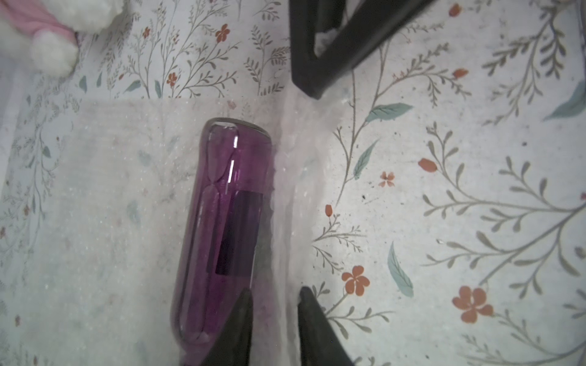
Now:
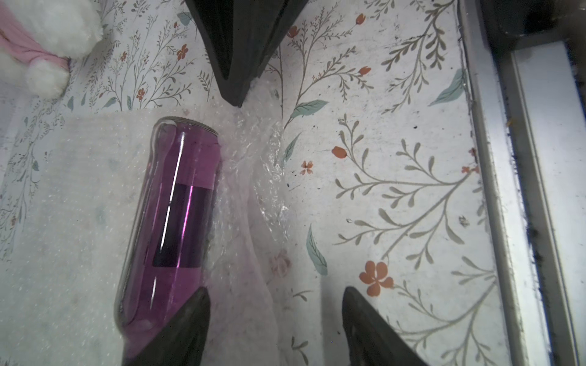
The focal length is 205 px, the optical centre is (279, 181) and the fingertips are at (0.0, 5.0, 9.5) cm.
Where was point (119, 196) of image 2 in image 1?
[155, 194]
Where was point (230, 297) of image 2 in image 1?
[294, 312]
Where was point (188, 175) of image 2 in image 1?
[246, 181]
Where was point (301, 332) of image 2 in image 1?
[382, 353]
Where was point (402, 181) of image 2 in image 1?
[506, 203]
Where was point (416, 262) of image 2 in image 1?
[521, 292]
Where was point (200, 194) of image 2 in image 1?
[257, 200]
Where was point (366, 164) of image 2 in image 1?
[461, 181]
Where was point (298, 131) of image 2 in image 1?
[375, 137]
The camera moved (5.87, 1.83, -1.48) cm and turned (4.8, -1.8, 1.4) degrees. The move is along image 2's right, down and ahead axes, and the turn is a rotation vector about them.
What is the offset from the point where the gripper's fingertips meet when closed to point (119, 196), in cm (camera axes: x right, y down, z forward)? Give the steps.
Same point in image 1: (155, 194)
Lens distortion: small
Corrected for the turn = (155, 194) rotated by (-4.8, 1.8, -1.4) degrees = (163, 214)
Shift in x = 163 − 119 = 44 px
Pixels from centre = 163 − 279 = -116 px
Depth = (focal length × move right − pixels from centre × move ahead) / shift = (205 × 5.87 − (-116) × (-1.48)) / 44 = (1203.35 − 171.68) / 44 = 1031.67 / 44 = 23.4 cm
Right of the camera = (x − centre x) × depth / focal length = (119 − 279) × 23.4 / 205 = -18.3 cm
Down from the camera = (y − centre y) × depth / focal length = (196 − 181) × 23.4 / 205 = 1.7 cm
Offset = (right, down, depth) − fingertips = (-18.3, 1.7, 23.4) − (0.0, 5.0, 9.5) = (-18.3, -3.3, 13.9) cm
If I closed now, would that point be between the fingertips? no
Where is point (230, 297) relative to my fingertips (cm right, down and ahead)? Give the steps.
Same point in image 1: (294, 312)
Lens distortion: small
Corrected for the turn = (294, 312) rotated by (-4.8, 1.8, -1.4) degrees = (305, 338)
Shift in x = 305 − 230 = 75 px
Pixels from centre = 305 − 279 = 26 px
Depth = (focal length × move right − pixels from centre × move ahead) / shift = (205 × 5.87 − 26 × (-1.48)) / 75 = (1203.35 − (-38.48)) / 75 = 1241.83 / 75 = 16.6 cm
Right of the camera ≈ -3.9 cm
Down from the camera ≈ 8.9 cm
Offset = (right, down, depth) − fingertips = (-3.9, 8.9, 16.6) − (0.0, 5.0, 9.5) = (-3.9, 3.9, 7.1) cm
If I closed now, would that point be between the fingertips? no
